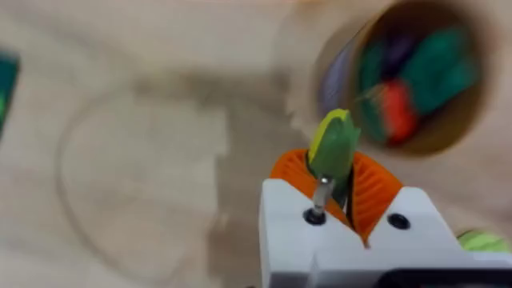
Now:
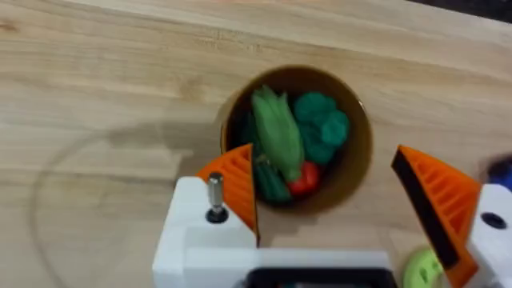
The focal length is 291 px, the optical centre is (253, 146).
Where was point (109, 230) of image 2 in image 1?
[207, 132]
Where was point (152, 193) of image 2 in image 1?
[249, 108]
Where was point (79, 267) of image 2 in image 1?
[178, 157]
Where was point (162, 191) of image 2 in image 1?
[258, 109]
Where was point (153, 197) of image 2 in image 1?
[249, 112]
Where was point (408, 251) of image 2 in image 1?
[465, 222]
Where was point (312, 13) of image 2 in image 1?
out of view
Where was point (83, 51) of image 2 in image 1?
out of view
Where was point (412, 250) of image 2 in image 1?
[469, 222]
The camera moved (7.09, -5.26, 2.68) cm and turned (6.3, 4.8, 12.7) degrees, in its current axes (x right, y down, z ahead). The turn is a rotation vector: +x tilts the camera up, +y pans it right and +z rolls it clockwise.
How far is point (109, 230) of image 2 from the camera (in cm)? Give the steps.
In image 1: (207, 132)
Lens distortion: small
Corrected for the turn = (207, 132) rotated by (-6.3, -4.8, -12.7) degrees = (183, 177)
Parallax in x = 183 − 109 = 74 px
Pixels from centre = 183 − 253 = -70 px
Depth = (focal length × move right − pixels from centre × move ahead) / parallax = (291 × 7.09 − (-70) × 2.68) / 74 = (2063.19 − (-187.6)) / 74 = 2250.79 / 74 = 30.4 cm
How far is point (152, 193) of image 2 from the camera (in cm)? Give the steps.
In image 1: (249, 108)
Lens distortion: small
Corrected for the turn = (249, 108) rotated by (-6.3, -4.8, -12.7) degrees = (220, 144)
Parallax in x = 220 − 152 = 68 px
Pixels from centre = 220 − 253 = -33 px
Depth = (focal length × move right − pixels from centre × move ahead) / parallax = (291 × 7.09 − (-33) × 2.68) / 68 = (2063.19 − (-88.44)) / 68 = 2151.63 / 68 = 31.6 cm
